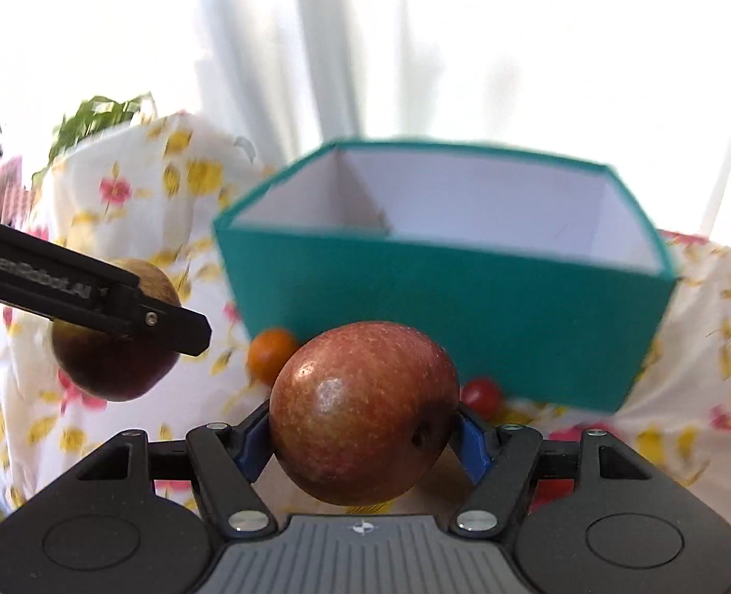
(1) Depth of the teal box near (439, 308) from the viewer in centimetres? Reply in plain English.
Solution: It's about 21.2 centimeters away.
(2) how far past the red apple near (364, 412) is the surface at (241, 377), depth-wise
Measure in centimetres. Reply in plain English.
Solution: It's 18.2 centimeters farther away.
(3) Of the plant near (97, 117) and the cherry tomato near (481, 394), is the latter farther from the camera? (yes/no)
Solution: No
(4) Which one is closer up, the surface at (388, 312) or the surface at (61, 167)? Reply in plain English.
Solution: Should be the surface at (388, 312).
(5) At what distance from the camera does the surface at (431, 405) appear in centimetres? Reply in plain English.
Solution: Roughly 10.4 centimeters from the viewpoint.
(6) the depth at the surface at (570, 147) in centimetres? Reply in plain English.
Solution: Estimated at 43.0 centimeters.
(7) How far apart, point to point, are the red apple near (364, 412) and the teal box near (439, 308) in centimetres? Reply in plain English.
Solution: 12.7 centimeters or so.
